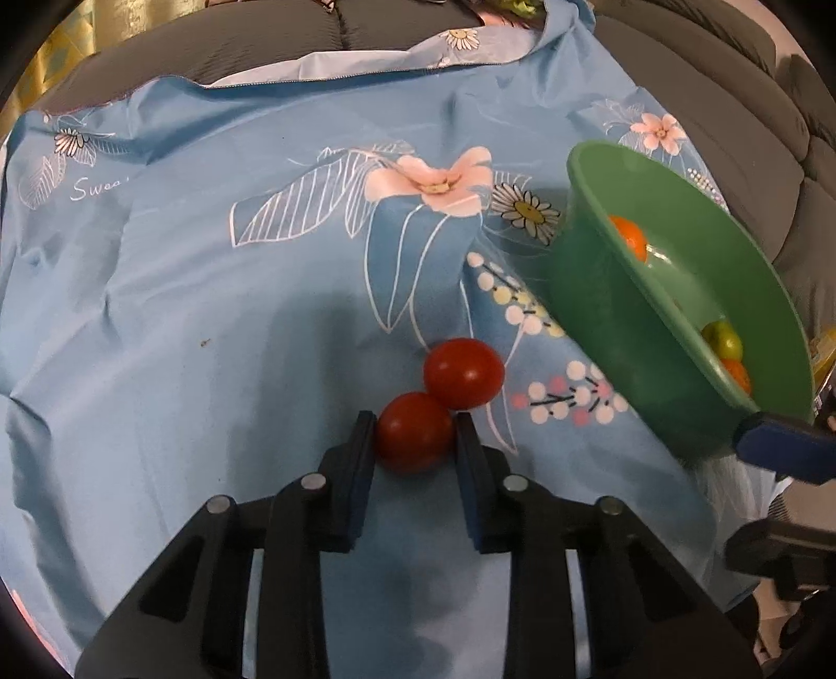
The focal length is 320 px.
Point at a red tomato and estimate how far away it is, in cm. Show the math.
Location: (463, 371)
Edge pixels: (424, 374), (504, 374)
Span in the image = 504 - 424 = 80 px
Real span ≈ 3.0 cm
Distance = focal length * real span / span in the image = 320 * 3.0 / 80 = 12.0 cm
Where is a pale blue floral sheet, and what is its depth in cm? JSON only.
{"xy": [228, 272], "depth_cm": 14.5}
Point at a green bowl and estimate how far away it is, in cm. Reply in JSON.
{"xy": [637, 317], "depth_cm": 9.0}
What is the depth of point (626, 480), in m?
0.099
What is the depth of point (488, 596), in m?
0.093
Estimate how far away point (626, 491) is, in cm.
9.8
